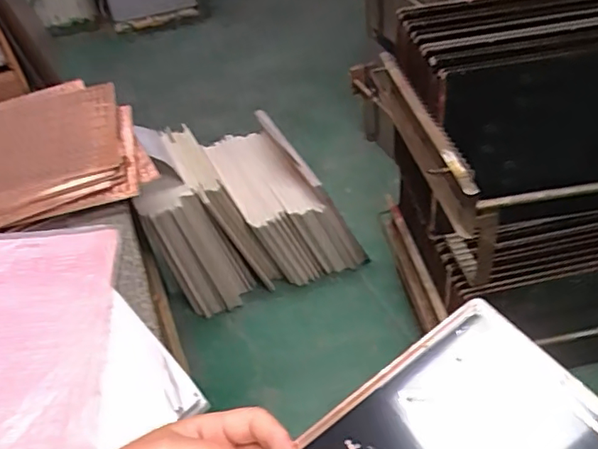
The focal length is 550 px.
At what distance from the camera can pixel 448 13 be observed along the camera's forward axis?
847 millimetres

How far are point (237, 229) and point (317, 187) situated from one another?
18.3 centimetres

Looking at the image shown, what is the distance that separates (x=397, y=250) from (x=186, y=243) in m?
0.451

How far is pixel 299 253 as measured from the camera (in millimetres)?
1218

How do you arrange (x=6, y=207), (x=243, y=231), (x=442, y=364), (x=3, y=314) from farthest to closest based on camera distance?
(x=243, y=231) > (x=6, y=207) > (x=3, y=314) > (x=442, y=364)

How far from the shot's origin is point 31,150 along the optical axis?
790mm

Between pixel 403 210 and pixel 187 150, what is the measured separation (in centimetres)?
47.4

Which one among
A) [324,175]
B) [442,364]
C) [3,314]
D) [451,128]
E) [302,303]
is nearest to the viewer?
[442,364]

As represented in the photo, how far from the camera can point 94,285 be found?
634 millimetres

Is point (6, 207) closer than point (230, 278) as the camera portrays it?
Yes

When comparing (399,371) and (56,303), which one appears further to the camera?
(56,303)

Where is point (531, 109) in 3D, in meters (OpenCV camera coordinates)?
(0.333, -0.165, 0.795)

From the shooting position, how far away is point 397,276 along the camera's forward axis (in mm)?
1262

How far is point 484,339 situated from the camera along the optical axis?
31.5 cm

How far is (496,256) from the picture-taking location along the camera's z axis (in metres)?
0.884

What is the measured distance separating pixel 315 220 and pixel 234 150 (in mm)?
284

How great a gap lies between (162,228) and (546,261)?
0.676 m

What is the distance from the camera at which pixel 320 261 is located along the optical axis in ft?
4.121

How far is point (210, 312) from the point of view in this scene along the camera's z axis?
1.234 metres

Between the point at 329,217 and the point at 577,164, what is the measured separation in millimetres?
471

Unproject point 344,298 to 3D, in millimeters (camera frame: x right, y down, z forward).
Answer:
(104, 168, 1253)

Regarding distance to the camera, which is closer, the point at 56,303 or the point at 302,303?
the point at 56,303

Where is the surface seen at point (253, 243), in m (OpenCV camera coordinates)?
(-0.096, 0.040, 1.164)
